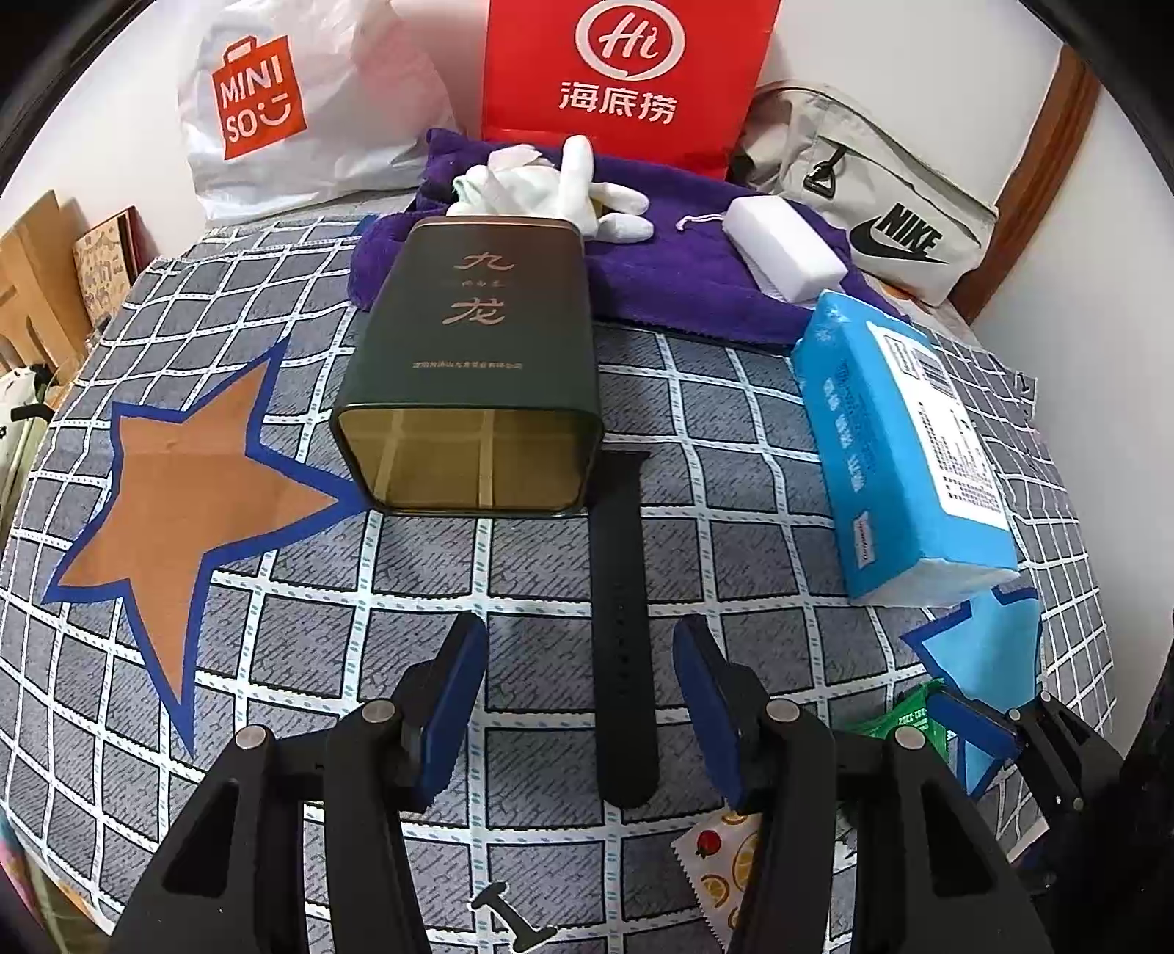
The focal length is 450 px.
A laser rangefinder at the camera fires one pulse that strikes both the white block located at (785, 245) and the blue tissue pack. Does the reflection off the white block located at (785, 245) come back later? yes
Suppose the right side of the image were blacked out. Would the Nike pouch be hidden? yes
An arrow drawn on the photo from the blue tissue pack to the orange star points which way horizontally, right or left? left
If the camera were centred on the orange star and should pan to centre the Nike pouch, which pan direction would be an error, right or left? left
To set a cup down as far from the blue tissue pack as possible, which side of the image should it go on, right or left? left
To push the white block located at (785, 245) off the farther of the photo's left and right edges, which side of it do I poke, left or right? right
